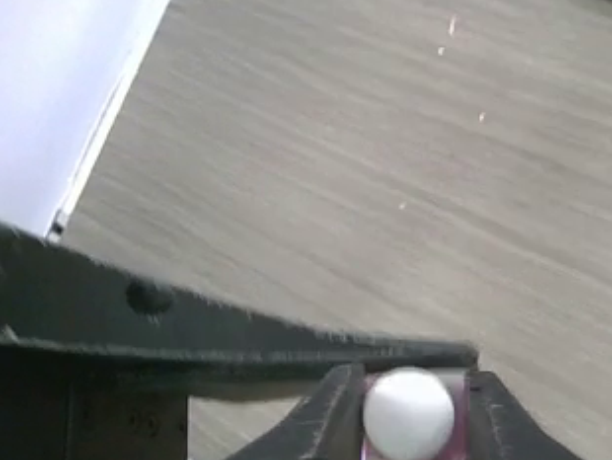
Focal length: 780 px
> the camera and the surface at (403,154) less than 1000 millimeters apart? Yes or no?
yes
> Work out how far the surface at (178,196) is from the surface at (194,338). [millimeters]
436 millimeters
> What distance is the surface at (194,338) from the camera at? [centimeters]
16 centimeters
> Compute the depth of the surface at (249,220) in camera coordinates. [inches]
21 inches
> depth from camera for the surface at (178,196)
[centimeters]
58 centimeters
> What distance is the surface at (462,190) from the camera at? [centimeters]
46 centimeters
